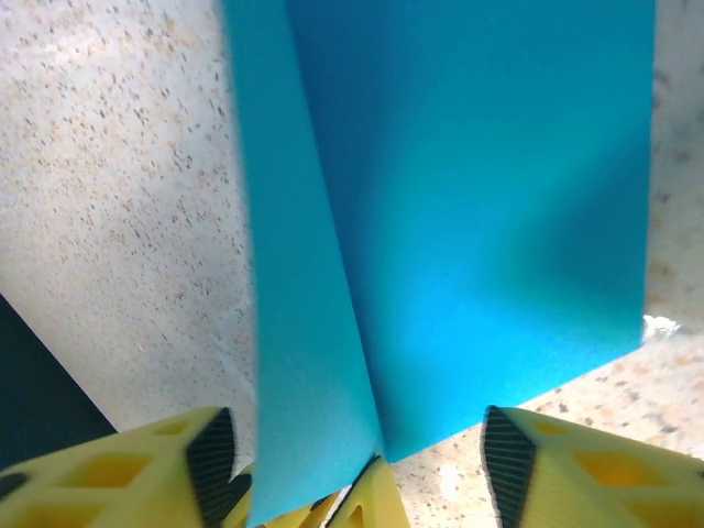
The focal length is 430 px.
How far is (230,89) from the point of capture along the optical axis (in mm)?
131

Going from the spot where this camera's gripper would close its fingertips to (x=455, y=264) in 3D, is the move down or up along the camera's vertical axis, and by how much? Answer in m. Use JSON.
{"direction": "up", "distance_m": 0.036}

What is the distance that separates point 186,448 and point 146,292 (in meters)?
0.208

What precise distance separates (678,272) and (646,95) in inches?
1.44

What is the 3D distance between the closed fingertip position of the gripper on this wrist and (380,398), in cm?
6.2

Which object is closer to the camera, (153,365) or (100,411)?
(153,365)

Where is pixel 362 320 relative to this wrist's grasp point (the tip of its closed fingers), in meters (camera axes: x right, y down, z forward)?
(0.001, -0.018, 0.046)

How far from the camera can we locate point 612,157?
82 mm

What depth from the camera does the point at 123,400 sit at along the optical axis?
45.8 centimetres

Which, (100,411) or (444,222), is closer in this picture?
(444,222)

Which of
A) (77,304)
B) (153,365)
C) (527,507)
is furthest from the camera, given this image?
(77,304)

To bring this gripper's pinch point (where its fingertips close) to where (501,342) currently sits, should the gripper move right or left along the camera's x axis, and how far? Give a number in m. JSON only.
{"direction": "right", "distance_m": 0.039}

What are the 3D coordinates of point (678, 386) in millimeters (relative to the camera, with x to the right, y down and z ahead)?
(76, 28, 99)

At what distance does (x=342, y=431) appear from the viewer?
0.380 ft

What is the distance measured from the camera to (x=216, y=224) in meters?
0.174

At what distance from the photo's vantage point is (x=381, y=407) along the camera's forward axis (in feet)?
0.512

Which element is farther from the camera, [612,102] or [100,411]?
[100,411]

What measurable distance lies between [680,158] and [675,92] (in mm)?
12

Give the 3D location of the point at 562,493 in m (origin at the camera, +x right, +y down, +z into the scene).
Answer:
(0.030, 0.032, 0.061)

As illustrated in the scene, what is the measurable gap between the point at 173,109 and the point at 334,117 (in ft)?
0.246

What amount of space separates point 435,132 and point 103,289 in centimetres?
28.4

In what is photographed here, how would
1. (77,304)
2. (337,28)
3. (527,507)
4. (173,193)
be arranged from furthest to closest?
(77,304) → (173,193) → (337,28) → (527,507)

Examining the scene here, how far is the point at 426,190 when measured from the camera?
0.107 metres

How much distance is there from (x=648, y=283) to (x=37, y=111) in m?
0.265

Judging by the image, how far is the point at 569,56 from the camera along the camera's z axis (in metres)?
0.077

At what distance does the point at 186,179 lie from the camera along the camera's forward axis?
170 millimetres

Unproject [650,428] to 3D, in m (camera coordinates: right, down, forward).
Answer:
(0.076, 0.041, 0.109)
